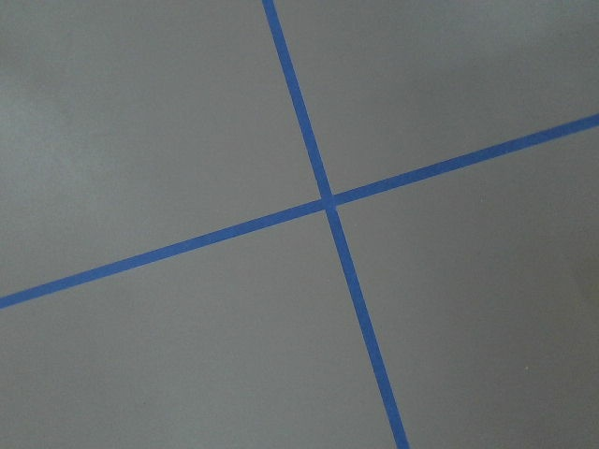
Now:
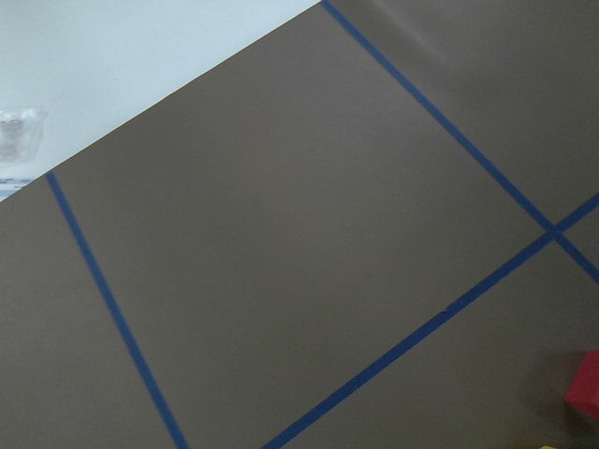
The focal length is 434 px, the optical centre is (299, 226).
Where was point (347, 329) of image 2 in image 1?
[512, 95]
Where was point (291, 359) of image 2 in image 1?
[442, 107]
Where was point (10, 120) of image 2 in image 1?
out of view
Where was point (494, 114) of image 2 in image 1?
out of view
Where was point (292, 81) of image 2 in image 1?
out of view
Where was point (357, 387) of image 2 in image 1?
[502, 154]
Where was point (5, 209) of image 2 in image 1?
out of view
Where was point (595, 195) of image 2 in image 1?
out of view
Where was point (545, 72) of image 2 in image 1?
out of view
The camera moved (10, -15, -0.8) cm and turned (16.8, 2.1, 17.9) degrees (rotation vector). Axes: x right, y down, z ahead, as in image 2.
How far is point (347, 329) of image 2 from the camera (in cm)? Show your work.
Match in image 1: (512, 95)
Lens distortion: small
With the camera's turn undone = (512, 95) rotated by (-16.8, -2.1, -17.9) degrees = (453, 174)
Shift in y = 174 - 329 = -155 px
Pixels from centre = 174 - 226 = -52 px
Depth = (focal length · move down - pixels from centre · move ahead) / shift = (434 · (-15) - (-52) · (-0.8)) / (-155) = (-6510 - 41.6) / (-155) = -6551.6 / (-155) = 42.3 cm
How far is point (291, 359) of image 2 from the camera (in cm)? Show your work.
Match in image 1: (442, 107)
Lens distortion: small
With the camera's turn undone = (442, 107) rotated by (-16.8, -2.1, -17.9) degrees = (397, 202)
Shift in y = 202 - 359 = -157 px
Pixels from centre = 202 - 226 = -24 px
Depth = (focal length · move down - pixels from centre · move ahead) / shift = (434 · (-15) - (-24) · (-0.8)) / (-157) = (-6510 - 19.2) / (-157) = -6529.2 / (-157) = 41.6 cm
